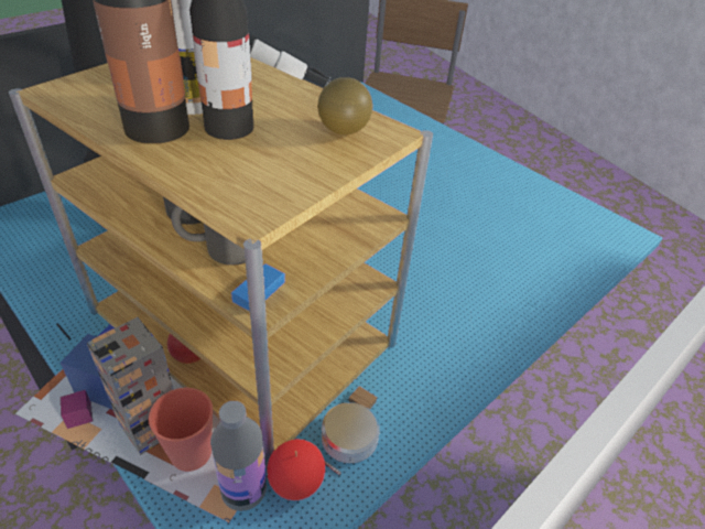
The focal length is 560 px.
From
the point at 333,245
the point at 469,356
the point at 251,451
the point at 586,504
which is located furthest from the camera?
the point at 586,504

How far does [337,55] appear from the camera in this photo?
5.379ft

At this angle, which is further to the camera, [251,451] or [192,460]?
[192,460]

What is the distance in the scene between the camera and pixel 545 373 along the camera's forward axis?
6.872 ft

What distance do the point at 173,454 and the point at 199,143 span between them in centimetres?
40.9

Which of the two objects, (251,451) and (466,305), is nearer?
(251,451)

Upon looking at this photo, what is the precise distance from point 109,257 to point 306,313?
1.100 feet

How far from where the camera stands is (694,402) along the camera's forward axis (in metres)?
2.036

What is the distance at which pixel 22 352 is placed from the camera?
1.429 m

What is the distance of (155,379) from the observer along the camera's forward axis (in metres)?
0.734

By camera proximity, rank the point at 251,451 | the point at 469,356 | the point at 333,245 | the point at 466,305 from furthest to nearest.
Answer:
the point at 466,305, the point at 469,356, the point at 333,245, the point at 251,451

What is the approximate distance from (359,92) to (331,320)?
33.2 cm

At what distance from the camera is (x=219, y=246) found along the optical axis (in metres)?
0.678

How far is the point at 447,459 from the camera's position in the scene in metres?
1.810

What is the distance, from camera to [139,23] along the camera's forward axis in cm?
55.6

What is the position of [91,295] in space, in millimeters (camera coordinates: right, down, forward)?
(-450, 54, 962)

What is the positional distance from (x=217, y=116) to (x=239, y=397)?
1.438ft

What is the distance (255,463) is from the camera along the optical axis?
27.02 inches

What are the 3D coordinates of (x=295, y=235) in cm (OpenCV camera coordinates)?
(-7.6, -3.9, 74.8)

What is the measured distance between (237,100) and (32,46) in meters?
0.696

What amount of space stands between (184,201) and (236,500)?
0.407 meters

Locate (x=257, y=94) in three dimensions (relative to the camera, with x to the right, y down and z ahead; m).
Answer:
(-0.129, -0.230, 0.755)
